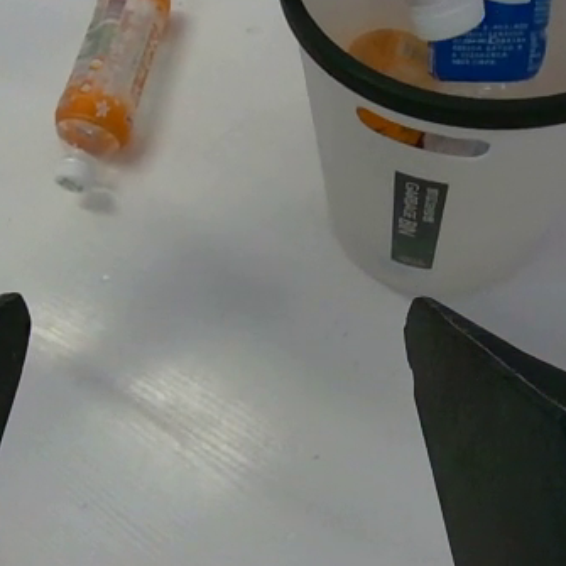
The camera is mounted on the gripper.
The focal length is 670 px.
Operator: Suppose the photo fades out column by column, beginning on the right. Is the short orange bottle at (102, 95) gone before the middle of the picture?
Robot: no
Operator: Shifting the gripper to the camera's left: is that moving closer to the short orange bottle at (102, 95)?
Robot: yes
